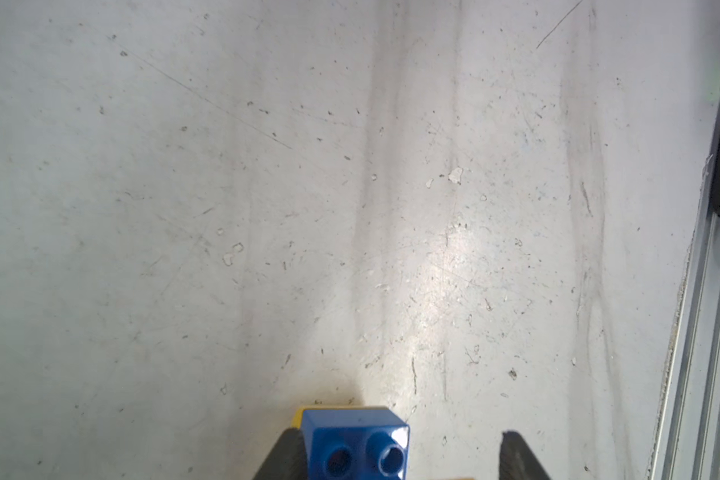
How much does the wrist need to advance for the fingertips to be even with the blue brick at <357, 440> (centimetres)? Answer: 1.5 cm
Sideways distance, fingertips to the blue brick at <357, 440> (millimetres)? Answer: 16 mm to the left
